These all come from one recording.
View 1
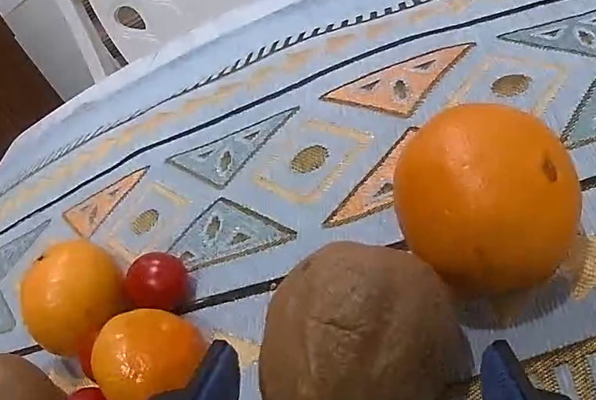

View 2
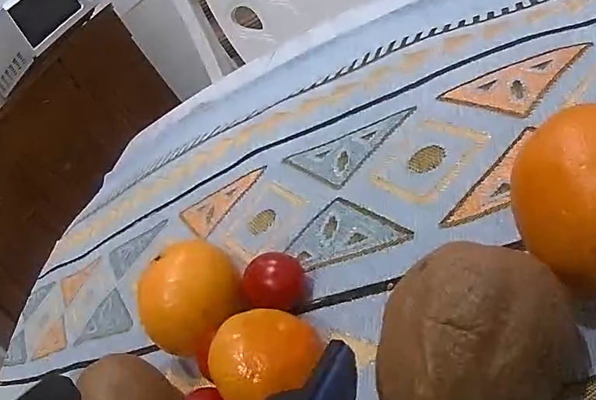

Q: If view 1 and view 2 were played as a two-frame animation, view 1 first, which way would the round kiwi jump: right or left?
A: right
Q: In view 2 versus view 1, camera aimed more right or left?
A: left
